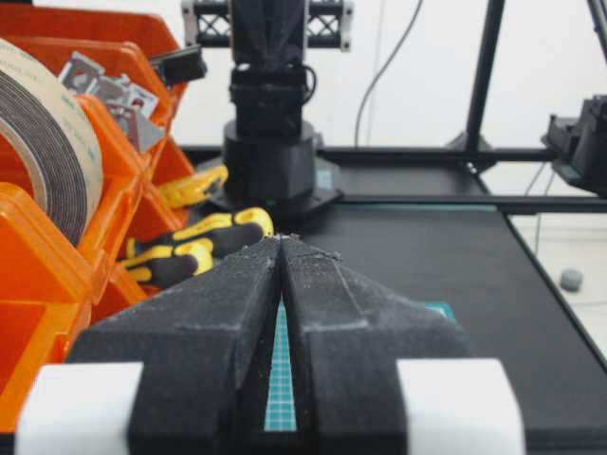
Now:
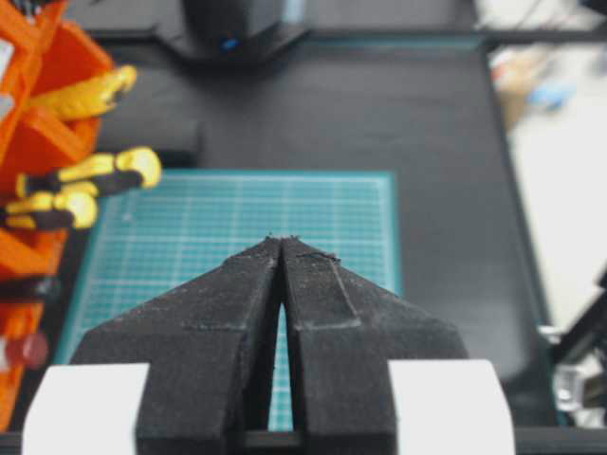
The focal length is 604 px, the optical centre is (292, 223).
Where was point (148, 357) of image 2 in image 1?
on the gripper
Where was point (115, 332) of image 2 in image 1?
on the gripper
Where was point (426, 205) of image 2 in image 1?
[488, 330]
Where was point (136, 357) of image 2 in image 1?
on the gripper
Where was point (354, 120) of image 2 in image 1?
[397, 264]
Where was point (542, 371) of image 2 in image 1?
out of view
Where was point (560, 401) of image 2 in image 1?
out of view
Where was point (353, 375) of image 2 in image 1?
on the gripper
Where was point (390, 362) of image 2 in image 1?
on the gripper
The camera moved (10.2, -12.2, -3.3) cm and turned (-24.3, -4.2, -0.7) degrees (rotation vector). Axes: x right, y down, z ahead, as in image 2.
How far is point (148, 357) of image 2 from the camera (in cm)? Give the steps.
Same point in image 1: it moves with the camera, so can't triangulate
Depth ≈ 7.0 cm
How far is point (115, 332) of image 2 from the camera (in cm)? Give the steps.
Same point in image 1: it moves with the camera, so can't triangulate
Depth ≈ 7.5 cm
